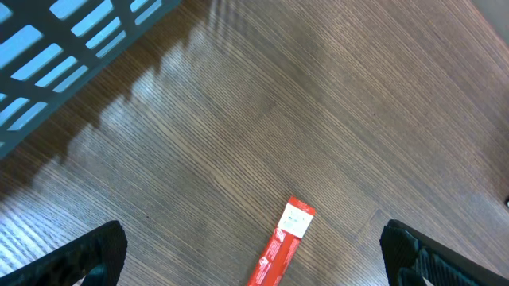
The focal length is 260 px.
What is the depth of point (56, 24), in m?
0.126
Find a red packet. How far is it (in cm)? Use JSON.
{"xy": [282, 242], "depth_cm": 25.0}
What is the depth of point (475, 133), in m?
0.317
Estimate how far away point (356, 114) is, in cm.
28.2
